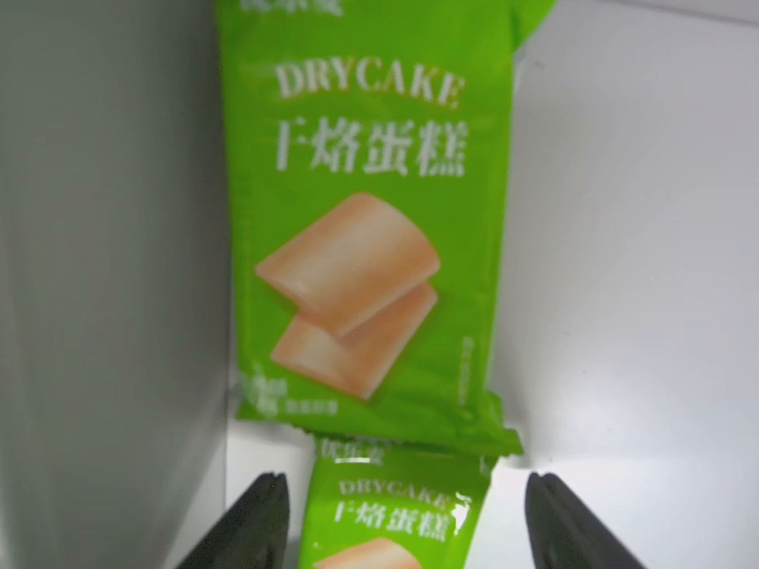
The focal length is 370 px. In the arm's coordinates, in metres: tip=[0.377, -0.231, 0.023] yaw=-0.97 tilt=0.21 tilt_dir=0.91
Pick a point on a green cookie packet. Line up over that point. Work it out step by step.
Green cookie packet: pixel (395, 521)
Spot straight below the gripper: (391, 477)
Gap right in the image ~ 0.002 m
Gap up in the image ~ -0.003 m
Image right, in the arm's axes = (cos(yaw), sin(yaw)) = (cos(-0.97), sin(-0.97)) = (0.565, -0.825)
Image up, in the arm's axes = (-sin(yaw), cos(yaw)) = (0.825, 0.565)
Move = gap right * image right + gap up * image up = 0.002 * (0.565, -0.825) + (-0.003) * (0.825, 0.565) = (-0.001, -0.003) m
New position = tip + move = (0.377, -0.231) + (-0.001, -0.003) = (0.376, -0.234) m
Length of the move = sqrt((-0.001)**2 + (-0.003)**2) = 0.003 m
Lined up before moving (within 0.02 m)? 0.003 < 0.02, so yes
